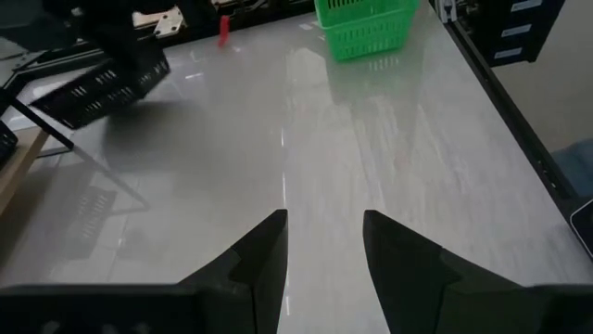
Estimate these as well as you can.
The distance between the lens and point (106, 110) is 14.9 in.
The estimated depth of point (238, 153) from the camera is 13.3 in.
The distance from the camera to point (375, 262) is 3.6 in.
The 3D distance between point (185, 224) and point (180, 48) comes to 13.6 in.
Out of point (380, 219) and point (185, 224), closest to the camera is point (380, 219).
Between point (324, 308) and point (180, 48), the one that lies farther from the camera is point (180, 48).
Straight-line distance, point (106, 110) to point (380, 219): 15.9 in.
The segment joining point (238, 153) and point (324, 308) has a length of 7.4 in.
